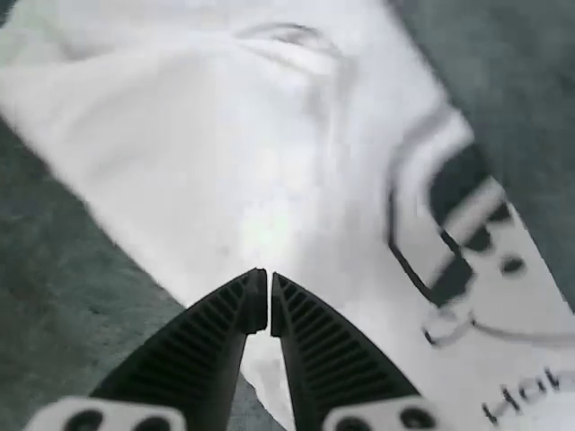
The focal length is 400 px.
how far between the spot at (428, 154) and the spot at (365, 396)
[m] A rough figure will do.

0.10 m

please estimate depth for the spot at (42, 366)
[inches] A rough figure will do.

8 in

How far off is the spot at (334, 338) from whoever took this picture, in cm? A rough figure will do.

10 cm

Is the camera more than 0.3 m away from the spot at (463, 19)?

no

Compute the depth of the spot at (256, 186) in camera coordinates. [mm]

155 mm

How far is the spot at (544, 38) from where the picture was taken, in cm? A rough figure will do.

13 cm

